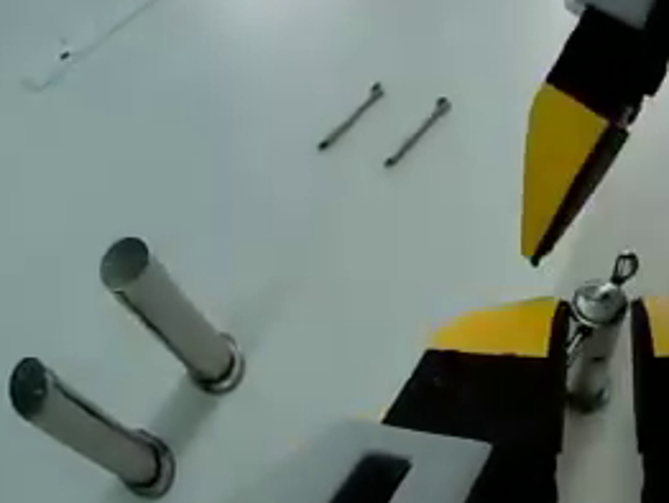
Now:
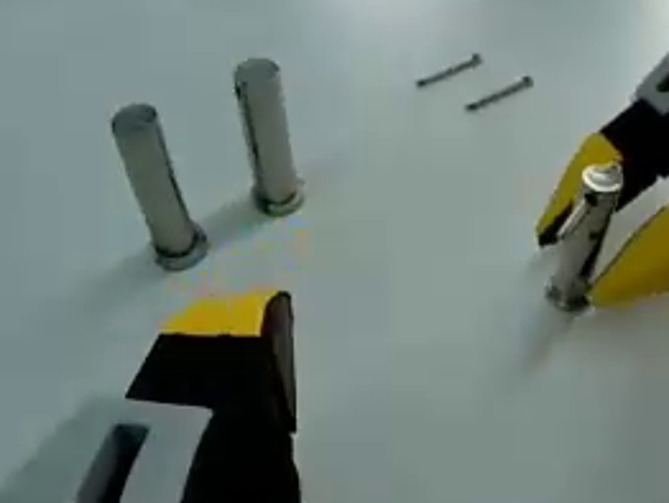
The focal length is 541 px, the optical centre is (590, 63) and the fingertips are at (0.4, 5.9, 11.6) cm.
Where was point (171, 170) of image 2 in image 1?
[92, 410]
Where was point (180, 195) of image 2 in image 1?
[114, 425]
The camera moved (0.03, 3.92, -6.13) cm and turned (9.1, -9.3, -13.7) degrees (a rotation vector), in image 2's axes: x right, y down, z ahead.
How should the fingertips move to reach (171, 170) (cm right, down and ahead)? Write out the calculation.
Match in image 1: (92, 410)
Lens distortion: too large to triangulate
Depth by eye ~ 15.1 cm
Right of the camera ~ -15.3 cm
Down from the camera ~ 3.9 cm
From the fingertips = (right, down, depth) - fingertips = (-15.3, 3.9, 15.1) - (0.4, 5.9, 11.6) = (-15.7, -2.0, 3.5) cm
Between the fingers? no
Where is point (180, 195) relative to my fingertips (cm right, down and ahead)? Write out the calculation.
Match in image 1: (114, 425)
Lens distortion: too large to triangulate
Depth by eye ~ 15.7 cm
Right of the camera ~ -15.6 cm
Down from the camera ~ 5.0 cm
From the fingertips = (right, down, depth) - fingertips = (-15.6, 5.0, 15.7) - (0.4, 5.9, 11.6) = (-16.0, -0.9, 4.1) cm
Between the fingers? no
